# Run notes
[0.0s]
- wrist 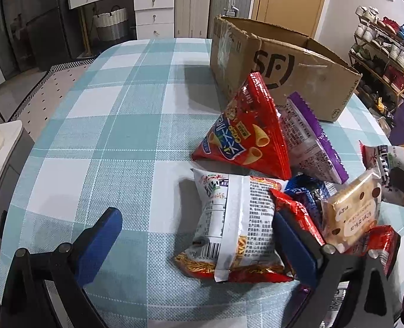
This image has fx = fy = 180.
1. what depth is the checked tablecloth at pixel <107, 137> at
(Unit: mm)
195
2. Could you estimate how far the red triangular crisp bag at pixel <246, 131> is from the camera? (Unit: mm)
140
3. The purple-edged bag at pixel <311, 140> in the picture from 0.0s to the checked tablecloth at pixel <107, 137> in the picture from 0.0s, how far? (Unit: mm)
215
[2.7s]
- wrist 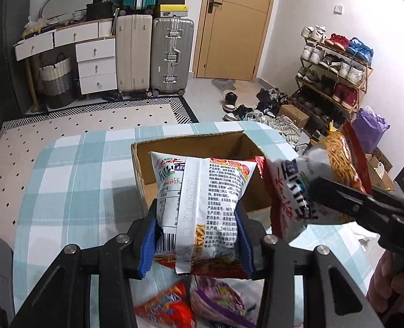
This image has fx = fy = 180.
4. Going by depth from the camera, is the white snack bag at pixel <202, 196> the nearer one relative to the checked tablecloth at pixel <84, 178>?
Yes
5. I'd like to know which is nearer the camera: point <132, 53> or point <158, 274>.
point <158, 274>
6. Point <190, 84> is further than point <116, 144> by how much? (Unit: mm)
1507
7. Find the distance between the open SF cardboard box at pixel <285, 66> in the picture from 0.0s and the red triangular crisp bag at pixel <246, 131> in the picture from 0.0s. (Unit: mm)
100
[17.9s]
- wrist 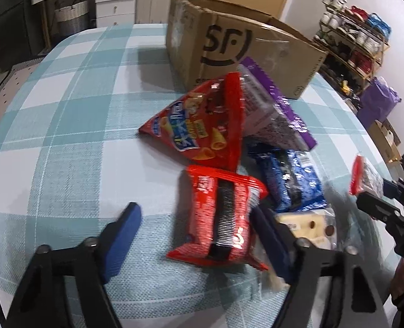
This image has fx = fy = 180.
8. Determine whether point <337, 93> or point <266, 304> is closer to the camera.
point <266, 304>
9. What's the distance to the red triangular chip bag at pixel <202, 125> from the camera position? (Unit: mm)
128
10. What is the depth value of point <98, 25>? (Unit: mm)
1049
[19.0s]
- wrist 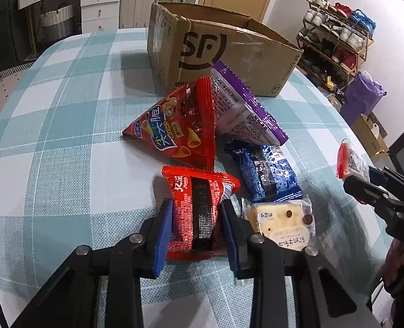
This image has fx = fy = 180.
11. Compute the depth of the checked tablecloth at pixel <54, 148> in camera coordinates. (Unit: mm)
144
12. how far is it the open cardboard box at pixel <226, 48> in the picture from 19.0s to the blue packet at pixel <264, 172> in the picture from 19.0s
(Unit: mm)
147
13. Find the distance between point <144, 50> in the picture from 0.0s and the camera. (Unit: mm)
355
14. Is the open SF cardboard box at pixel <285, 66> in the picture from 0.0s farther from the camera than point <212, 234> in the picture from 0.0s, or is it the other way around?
open SF cardboard box at pixel <285, 66> in the picture from 0.0s
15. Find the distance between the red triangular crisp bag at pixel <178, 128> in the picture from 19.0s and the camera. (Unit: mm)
142
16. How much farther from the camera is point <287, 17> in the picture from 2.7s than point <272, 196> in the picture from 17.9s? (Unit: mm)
1368
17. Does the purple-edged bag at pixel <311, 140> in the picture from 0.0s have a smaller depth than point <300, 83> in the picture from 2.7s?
Yes
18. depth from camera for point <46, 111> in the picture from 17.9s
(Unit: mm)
156
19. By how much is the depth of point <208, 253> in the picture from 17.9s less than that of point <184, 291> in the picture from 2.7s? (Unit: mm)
85
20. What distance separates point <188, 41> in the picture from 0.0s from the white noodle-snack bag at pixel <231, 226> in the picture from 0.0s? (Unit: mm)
470
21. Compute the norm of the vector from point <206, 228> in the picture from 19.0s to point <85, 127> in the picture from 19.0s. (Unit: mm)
165
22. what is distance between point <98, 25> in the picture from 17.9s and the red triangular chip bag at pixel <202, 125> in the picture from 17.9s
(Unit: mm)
1730
